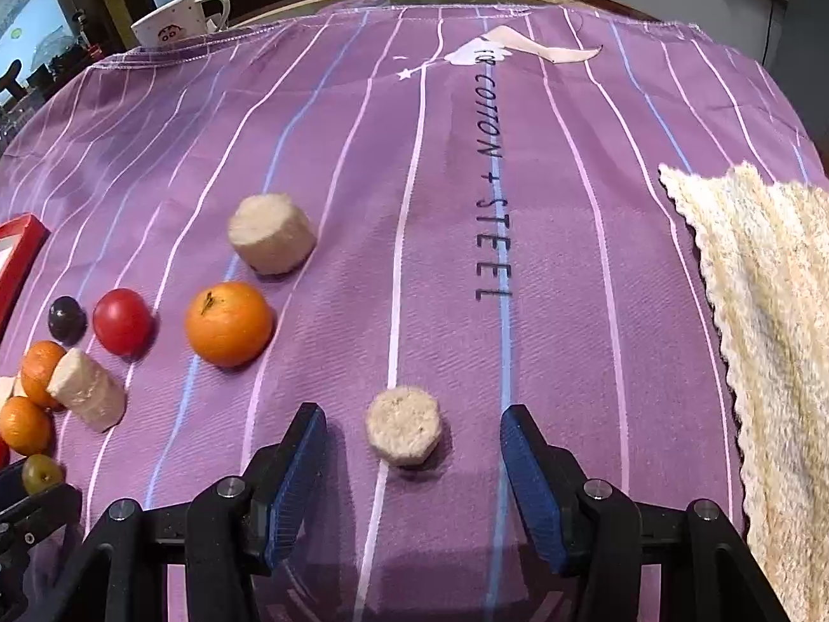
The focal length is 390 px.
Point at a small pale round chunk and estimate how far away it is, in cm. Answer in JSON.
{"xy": [405, 425], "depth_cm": 10.3}
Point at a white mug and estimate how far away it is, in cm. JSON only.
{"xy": [180, 21], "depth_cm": 32.2}
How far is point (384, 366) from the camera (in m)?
0.138
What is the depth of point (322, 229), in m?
0.175
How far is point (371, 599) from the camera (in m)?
0.097
